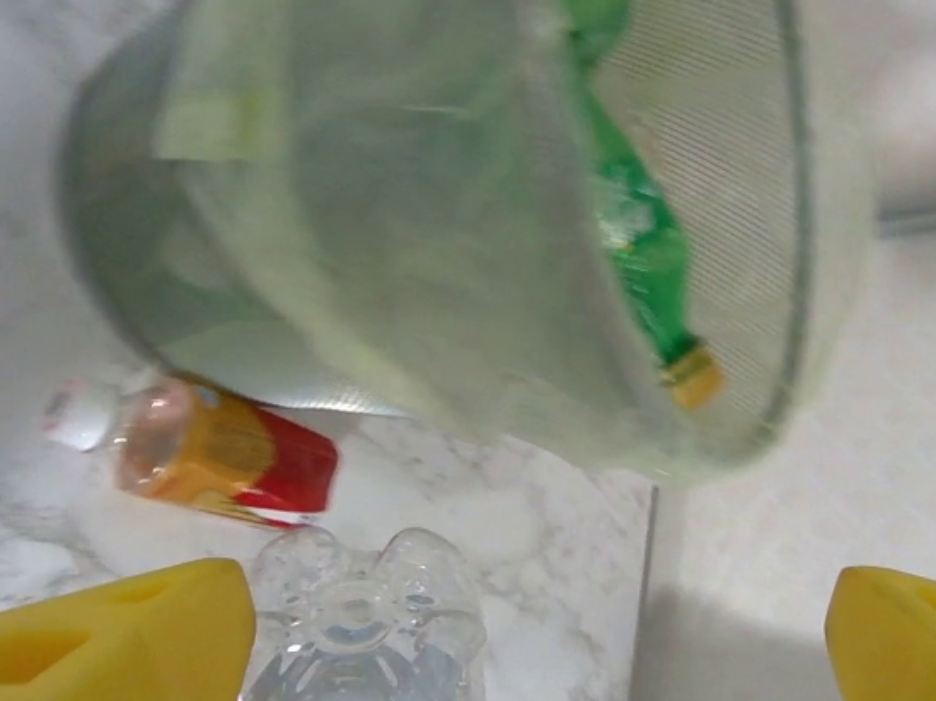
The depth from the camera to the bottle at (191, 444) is 30 cm.
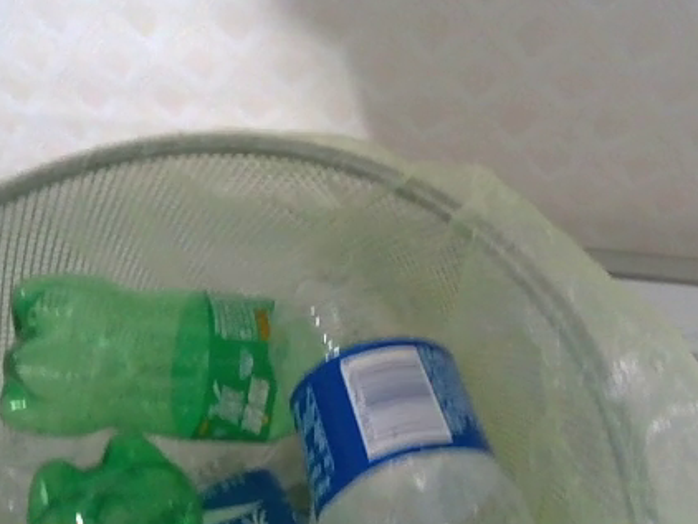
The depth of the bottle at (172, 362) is 24 cm.
